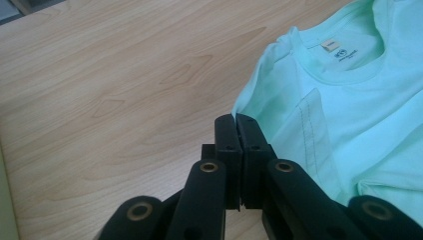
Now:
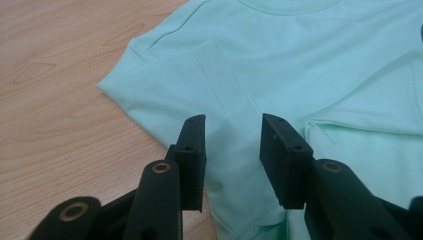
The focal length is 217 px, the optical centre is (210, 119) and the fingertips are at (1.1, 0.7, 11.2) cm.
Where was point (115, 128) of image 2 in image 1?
[181, 152]
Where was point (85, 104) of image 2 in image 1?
[154, 133]
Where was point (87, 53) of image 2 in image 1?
[148, 91]
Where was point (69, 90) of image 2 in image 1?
[139, 122]
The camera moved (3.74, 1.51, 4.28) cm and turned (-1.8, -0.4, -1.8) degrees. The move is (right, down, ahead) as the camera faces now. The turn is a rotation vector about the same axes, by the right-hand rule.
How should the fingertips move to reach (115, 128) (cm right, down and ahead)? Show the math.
In image 1: (181, 152)
Lens distortion: small
Corrected for the turn = (181, 152) rotated by (1.8, 0.4, 1.8) degrees = (182, 144)
Parallax in x = 182 − 115 = 67 px
Pixels from centre = 182 − 210 = -28 px
Depth = (focal length × move right − pixels from centre × move ahead) ÷ parallax = (217 × 3.74 − (-28) × 4.28) ÷ 67 = (811.58 − (-119.84)) ÷ 67 = 931.42 ÷ 67 = 13.9 cm
Right of the camera = (x − centre x) × depth ÷ focal length = (115 − 210) × 13.9 ÷ 217 = -6.1 cm
Down from the camera = (y − centre y) × depth ÷ focal length = (128 − 119) × 13.9 ÷ 217 = 0.6 cm
From the fingertips = (right, down, depth) − fingertips = (-6.1, 0.6, 13.9) − (1.1, 0.7, 11.2) = (-7.2, -0.1, 2.7) cm
Between the fingers? no
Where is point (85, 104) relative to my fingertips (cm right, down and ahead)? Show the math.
In image 1: (154, 133)
Lens distortion: small
Corrected for the turn = (154, 133) rotated by (1.8, 0.4, 1.8) degrees = (155, 124)
Parallax in x = 155 − 85 = 70 px
Pixels from centre = 155 − 210 = -55 px
Depth = (focal length × move right − pixels from centre × move ahead) ÷ parallax = (217 × 3.74 − (-55) × 4.28) ÷ 70 = (811.58 − (-235.4)) ÷ 70 = 1046.98 ÷ 70 = 15.0 cm
Right of the camera = (x − centre x) × depth ÷ focal length = (85 − 210) × 15.0 ÷ 217 = -8.6 cm
Down from the camera = (y − centre y) × depth ÷ focal length = (104 − 119) × 15.0 ÷ 217 = -1.0 cm
From the fingertips = (right, down, depth) − fingertips = (-8.6, -1.0, 15.0) − (1.1, 0.7, 11.2) = (-9.7, -1.7, 3.8) cm
Between the fingers? no
